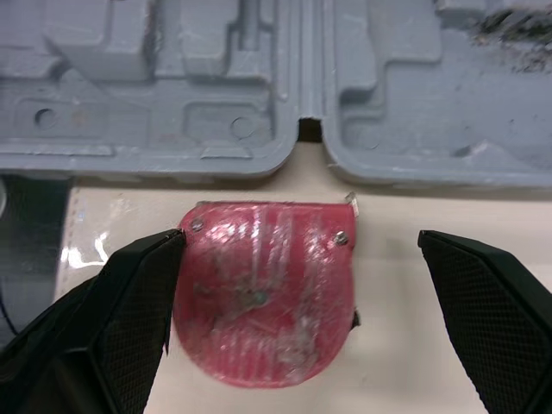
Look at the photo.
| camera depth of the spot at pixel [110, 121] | 120 mm |
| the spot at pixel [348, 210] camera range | 99 mm |
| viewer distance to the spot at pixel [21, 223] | 112 mm |
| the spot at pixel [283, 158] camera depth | 105 mm |
